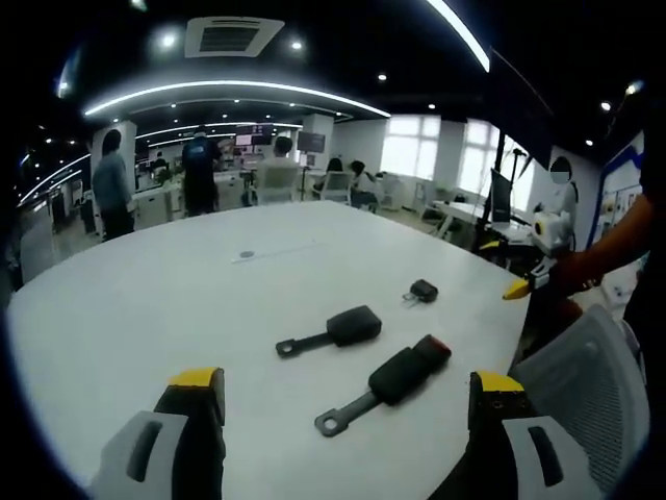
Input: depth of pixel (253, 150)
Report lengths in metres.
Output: Close to 3.288 metres.
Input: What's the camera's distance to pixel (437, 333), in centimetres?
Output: Maybe 34.9 centimetres.
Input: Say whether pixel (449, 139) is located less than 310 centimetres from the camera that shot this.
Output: No
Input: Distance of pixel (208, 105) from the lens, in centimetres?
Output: 348.7 centimetres or so.
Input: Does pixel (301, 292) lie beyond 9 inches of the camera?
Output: Yes
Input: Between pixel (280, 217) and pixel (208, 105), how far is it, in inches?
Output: I'd say 213.2 inches.
